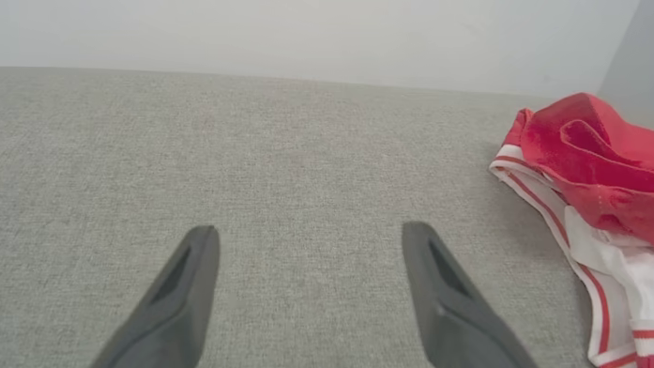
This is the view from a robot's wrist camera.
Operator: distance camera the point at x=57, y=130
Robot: ~326 millimeters
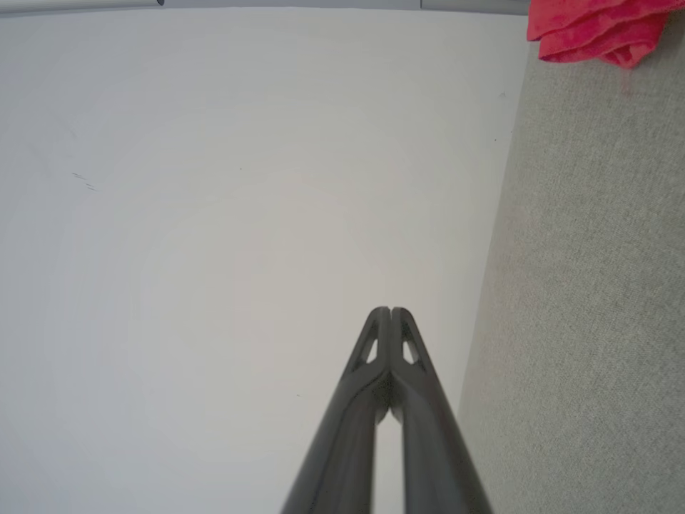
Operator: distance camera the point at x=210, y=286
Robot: ~565 millimeters
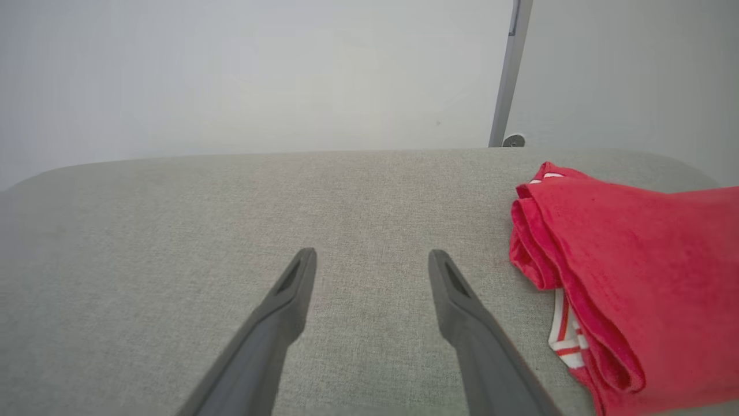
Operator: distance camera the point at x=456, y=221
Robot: ~262 millimeters
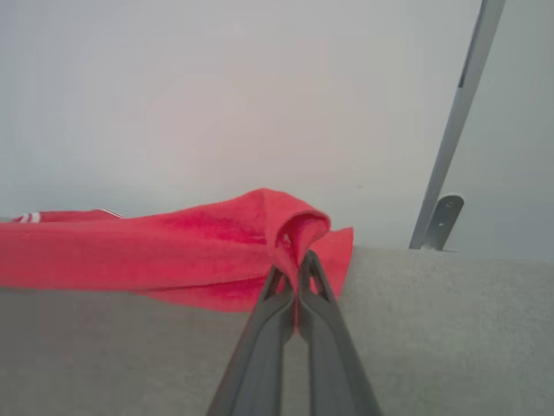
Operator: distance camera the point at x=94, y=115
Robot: ~459 millimeters
